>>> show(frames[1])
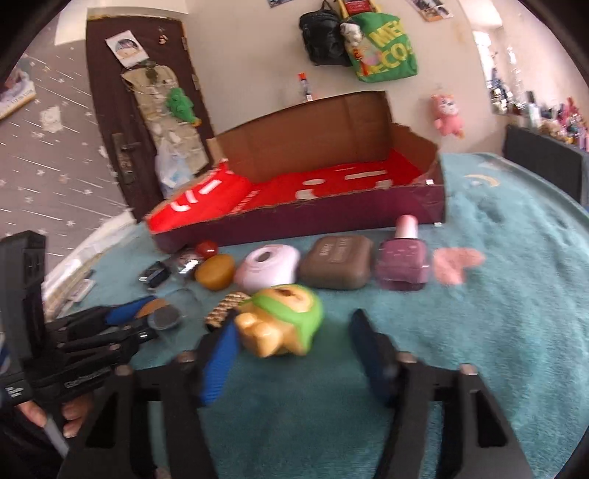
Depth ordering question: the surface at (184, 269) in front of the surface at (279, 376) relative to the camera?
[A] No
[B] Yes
A
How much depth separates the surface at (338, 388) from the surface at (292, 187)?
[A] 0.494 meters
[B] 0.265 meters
B
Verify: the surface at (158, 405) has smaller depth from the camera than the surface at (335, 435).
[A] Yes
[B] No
B
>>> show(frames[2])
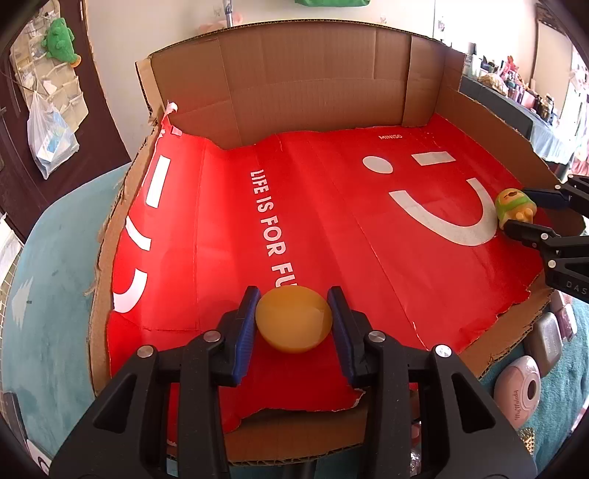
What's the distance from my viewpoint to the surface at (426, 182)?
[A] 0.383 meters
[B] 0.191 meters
B
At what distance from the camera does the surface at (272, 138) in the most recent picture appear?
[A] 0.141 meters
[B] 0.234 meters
B
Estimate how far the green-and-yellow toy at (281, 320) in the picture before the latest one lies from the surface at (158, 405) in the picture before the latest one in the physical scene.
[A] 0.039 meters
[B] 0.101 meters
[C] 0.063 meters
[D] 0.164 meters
B
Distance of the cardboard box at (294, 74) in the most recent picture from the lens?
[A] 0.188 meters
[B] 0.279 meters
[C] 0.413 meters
A
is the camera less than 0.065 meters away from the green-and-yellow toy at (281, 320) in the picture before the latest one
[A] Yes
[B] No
B
